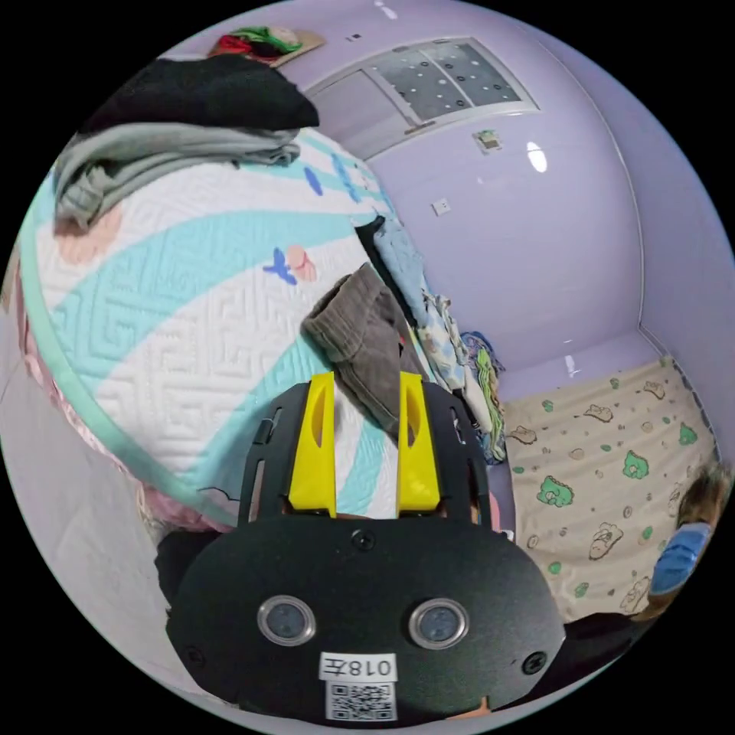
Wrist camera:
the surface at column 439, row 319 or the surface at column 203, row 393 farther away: The surface at column 439, row 319
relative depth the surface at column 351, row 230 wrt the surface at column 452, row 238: -1.00m
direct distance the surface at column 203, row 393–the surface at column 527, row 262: 2.31m
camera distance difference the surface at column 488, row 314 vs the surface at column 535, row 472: 0.61m
